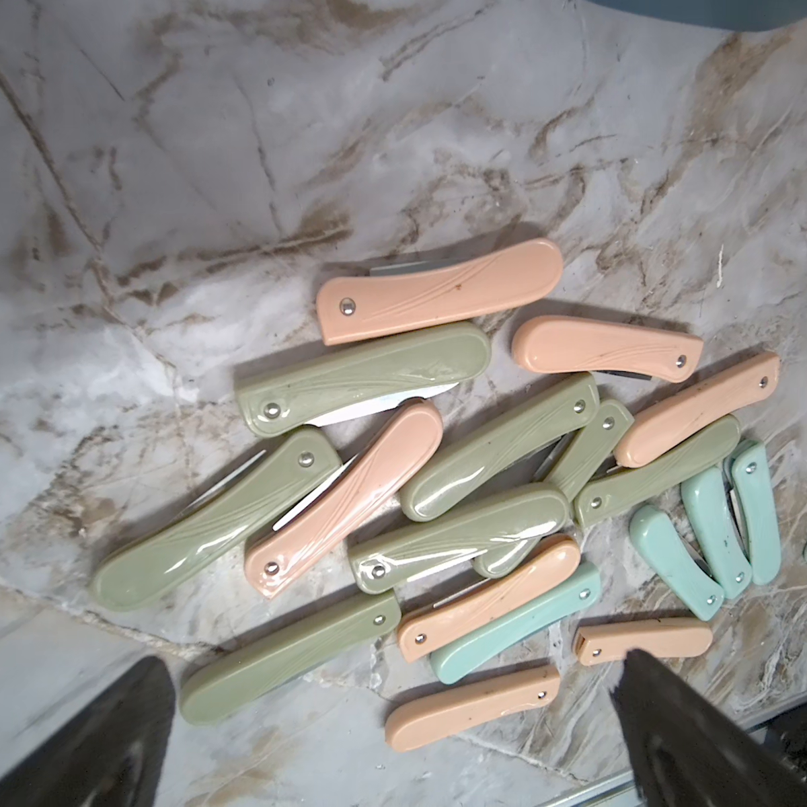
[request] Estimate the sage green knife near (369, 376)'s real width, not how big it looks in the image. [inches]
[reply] 1.0 inches
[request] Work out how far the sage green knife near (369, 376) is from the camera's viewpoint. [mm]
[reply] 168 millimetres
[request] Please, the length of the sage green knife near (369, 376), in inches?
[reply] 3.8 inches
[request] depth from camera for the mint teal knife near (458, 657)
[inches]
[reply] 8.6 inches
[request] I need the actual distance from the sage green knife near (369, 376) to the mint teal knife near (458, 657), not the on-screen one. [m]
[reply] 0.139 metres
